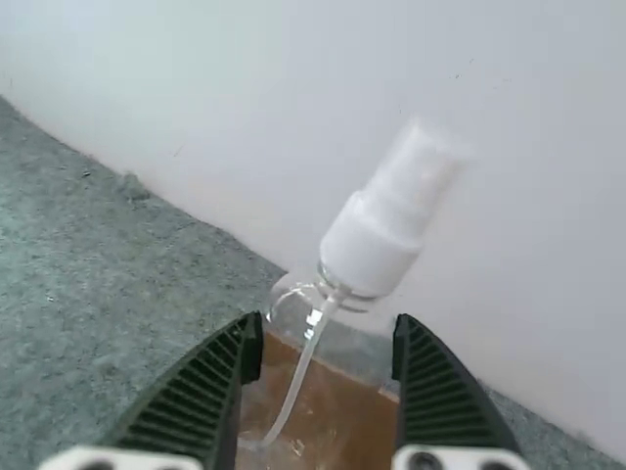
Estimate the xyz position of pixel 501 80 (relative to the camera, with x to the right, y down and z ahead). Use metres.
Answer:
(0.096, -0.083, 0.238)

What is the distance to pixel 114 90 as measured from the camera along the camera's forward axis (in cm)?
37.8

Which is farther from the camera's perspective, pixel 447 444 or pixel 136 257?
pixel 136 257

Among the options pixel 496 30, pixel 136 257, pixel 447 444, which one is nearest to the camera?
pixel 447 444

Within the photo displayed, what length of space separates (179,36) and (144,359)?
227mm

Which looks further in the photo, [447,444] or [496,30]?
[496,30]

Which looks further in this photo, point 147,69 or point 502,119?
point 147,69

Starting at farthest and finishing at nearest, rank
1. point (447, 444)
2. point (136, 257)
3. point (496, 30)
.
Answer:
1. point (136, 257)
2. point (496, 30)
3. point (447, 444)

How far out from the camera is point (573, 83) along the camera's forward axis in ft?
0.734

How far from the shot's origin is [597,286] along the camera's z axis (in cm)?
26.0

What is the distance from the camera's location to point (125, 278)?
30.9cm

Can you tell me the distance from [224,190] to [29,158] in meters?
0.191

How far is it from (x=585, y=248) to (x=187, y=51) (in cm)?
29.6

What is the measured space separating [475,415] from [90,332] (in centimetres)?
24.5

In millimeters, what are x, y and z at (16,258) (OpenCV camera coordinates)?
(-205, 15, 296)

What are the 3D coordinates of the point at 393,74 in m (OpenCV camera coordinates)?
(0.043, -0.096, 0.263)

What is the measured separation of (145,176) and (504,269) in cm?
31.5

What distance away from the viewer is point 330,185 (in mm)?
315

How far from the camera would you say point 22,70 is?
0.425 m

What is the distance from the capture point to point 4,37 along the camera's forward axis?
0.417m

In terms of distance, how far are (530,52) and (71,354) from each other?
0.972ft

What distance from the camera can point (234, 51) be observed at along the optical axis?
1.003ft

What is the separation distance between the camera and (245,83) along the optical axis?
0.312m
